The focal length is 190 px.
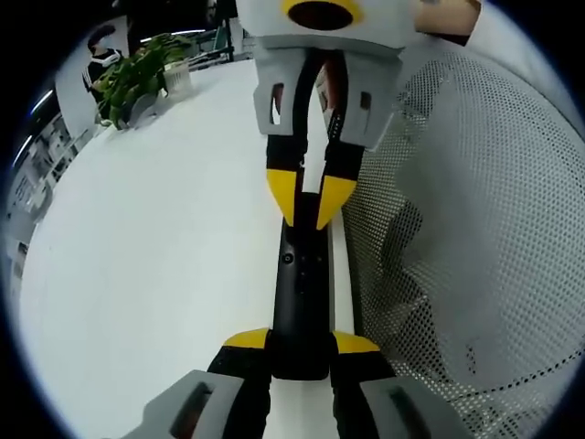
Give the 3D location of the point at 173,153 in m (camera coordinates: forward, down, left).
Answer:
(0.243, -0.134, 0.211)

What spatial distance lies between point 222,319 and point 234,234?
0.078m

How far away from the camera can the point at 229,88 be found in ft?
1.396

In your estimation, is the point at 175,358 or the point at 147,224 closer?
the point at 175,358

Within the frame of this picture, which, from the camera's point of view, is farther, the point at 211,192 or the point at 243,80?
the point at 243,80

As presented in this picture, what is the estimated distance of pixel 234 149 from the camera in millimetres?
242

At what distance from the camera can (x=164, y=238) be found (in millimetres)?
165

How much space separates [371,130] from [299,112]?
0.046 meters

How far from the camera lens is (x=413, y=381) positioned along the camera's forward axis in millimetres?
44

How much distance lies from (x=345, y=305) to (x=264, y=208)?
11.8cm

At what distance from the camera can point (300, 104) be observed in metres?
0.100

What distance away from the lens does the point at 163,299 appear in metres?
0.134

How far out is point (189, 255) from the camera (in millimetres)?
158

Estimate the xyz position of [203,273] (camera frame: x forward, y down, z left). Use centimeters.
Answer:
(15.1, 3.3, 8.7)

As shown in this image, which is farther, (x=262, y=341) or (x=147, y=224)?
(x=147, y=224)

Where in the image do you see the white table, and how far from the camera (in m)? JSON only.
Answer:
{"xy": [155, 256], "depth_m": 0.154}

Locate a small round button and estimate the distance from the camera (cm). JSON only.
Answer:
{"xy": [289, 259], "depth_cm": 15.0}

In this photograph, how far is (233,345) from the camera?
0.262 feet

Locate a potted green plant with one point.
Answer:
(137,78)

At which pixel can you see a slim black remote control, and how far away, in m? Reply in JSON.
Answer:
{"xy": [302, 293], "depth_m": 0.136}

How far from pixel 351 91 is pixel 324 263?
0.404 ft
